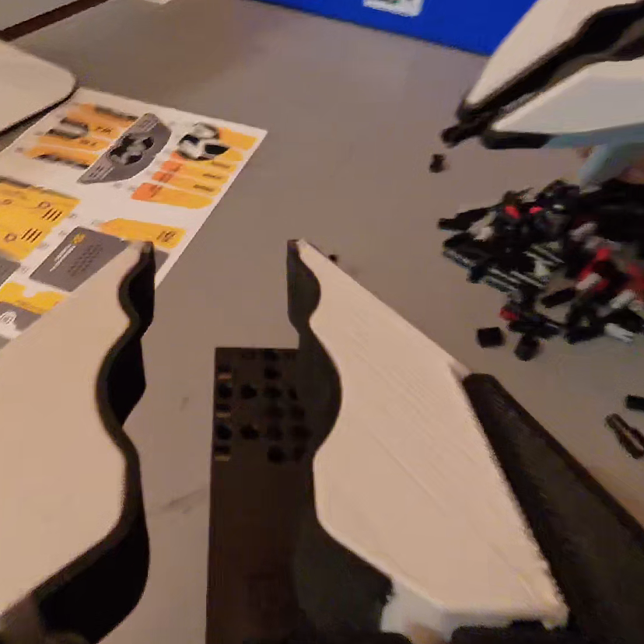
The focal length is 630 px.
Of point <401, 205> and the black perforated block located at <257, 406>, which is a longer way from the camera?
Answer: Point <401, 205>.
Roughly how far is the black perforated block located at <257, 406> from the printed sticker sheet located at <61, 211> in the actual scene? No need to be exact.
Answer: 16 cm.
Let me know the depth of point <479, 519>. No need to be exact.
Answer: 8 cm.
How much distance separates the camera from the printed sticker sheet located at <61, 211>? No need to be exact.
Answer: 30 cm.
